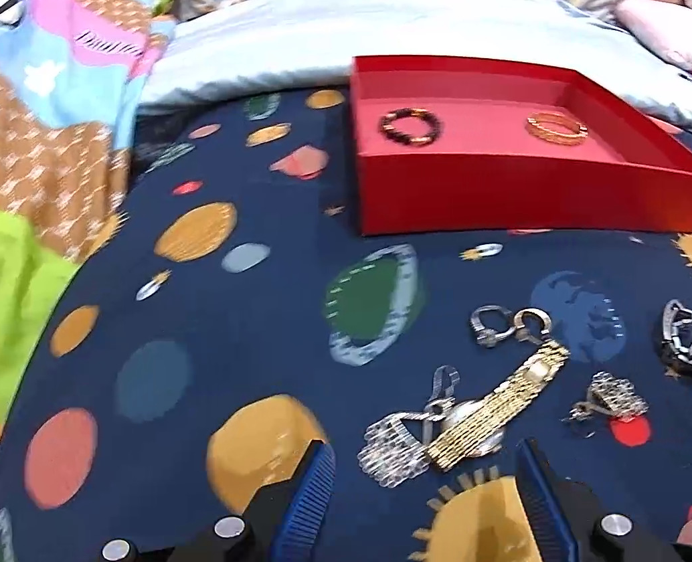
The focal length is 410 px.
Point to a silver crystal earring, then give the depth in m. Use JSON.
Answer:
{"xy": [397, 449], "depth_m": 0.139}

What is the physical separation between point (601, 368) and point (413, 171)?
5.07 inches

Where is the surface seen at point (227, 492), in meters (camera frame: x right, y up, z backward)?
(-0.046, -0.074, -0.131)

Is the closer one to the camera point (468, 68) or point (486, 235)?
point (486, 235)

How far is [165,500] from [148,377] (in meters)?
0.06

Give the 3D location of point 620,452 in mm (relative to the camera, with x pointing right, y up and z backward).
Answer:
(106, -66, -125)

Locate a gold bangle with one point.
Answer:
[557,127]

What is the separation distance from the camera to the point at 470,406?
0.15m

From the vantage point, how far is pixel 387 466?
0.14 meters

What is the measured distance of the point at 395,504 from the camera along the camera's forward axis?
124mm

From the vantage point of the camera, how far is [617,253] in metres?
0.20

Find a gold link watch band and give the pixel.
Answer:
(498, 406)

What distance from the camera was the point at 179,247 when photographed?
238 millimetres

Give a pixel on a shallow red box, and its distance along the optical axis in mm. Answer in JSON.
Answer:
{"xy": [527, 191], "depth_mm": 201}

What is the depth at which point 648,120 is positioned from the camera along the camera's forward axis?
25.6 cm

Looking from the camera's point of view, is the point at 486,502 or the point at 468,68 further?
the point at 468,68

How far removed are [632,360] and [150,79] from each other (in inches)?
22.10

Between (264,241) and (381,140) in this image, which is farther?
(381,140)

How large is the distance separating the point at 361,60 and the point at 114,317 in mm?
314

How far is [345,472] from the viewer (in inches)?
5.28

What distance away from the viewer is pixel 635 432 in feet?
0.42

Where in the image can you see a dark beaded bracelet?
(411, 125)
